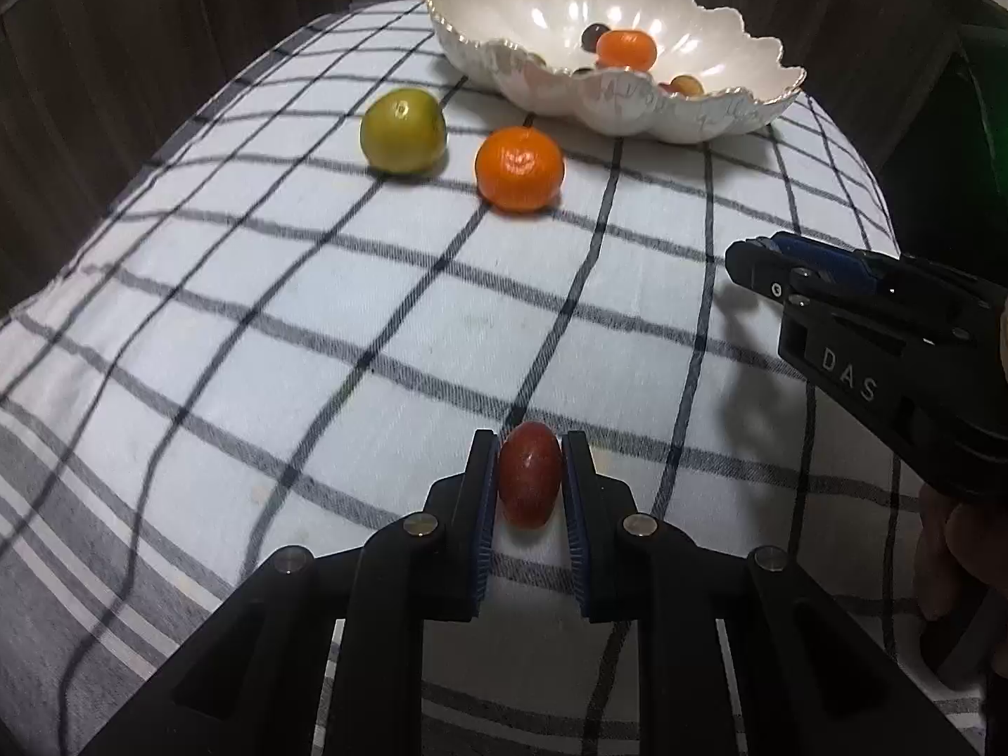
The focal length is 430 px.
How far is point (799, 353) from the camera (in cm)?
10.0
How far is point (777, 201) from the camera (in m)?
0.240
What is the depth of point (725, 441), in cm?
15.6
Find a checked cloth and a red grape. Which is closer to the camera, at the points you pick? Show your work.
Checked cloth: at (321, 314), depth ≈ 17.0 cm
Red grape: at (529, 484), depth ≈ 11.0 cm
Depths: 11.0 < 17.0
Answer: red grape
